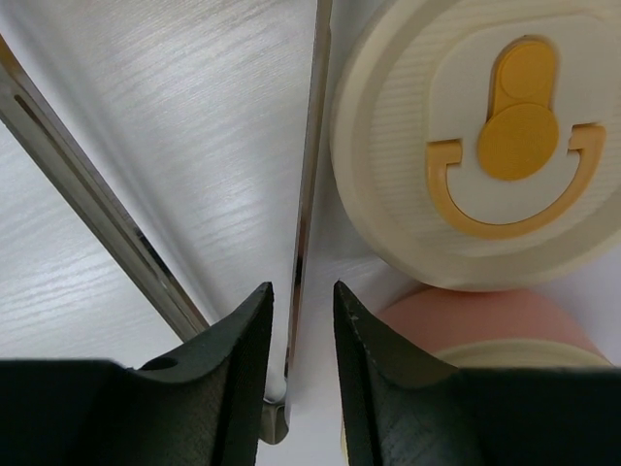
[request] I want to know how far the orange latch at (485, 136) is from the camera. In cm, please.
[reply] About 12 centimetres.
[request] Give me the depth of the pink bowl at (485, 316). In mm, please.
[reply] About 141 millimetres.
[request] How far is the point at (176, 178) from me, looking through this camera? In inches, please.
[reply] About 6 inches.
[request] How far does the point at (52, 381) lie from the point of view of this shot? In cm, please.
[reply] About 3 centimetres.
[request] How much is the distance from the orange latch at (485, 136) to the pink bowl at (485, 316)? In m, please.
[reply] About 0.07 metres.
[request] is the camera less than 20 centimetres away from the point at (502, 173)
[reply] Yes.
